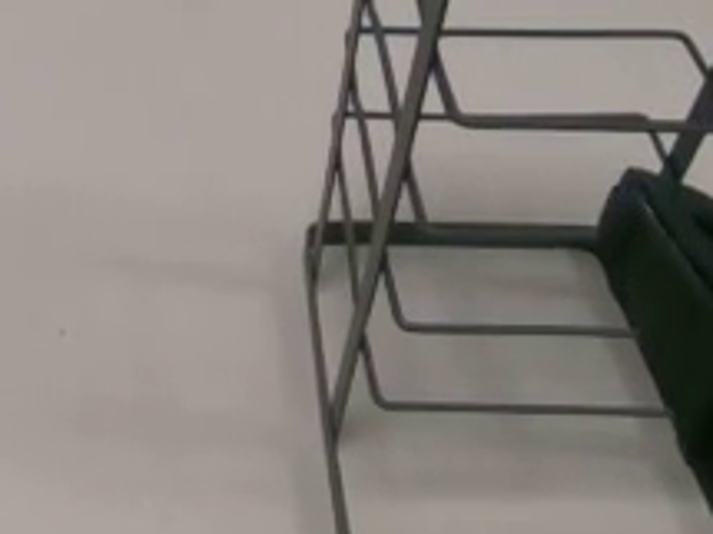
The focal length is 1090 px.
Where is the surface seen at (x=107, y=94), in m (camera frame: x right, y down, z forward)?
(-0.114, -0.079, 0.485)

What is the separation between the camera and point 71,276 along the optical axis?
15.62 inches

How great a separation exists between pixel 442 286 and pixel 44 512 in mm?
172

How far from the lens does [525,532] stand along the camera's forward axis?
0.344 m

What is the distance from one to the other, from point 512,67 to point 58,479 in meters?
0.315

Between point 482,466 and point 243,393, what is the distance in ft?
0.263

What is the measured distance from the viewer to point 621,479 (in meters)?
0.365

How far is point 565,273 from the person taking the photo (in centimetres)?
43.3

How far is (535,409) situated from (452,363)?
1.28 inches

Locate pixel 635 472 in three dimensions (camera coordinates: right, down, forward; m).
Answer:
(0.085, 0.066, 0.367)

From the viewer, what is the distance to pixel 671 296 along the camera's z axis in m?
0.123

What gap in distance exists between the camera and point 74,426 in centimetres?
34.6

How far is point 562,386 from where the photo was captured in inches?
15.38

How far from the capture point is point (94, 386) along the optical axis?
35.9 cm

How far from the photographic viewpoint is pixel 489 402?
0.380 metres

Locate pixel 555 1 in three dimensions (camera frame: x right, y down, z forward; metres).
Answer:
(0.098, -0.137, 0.597)
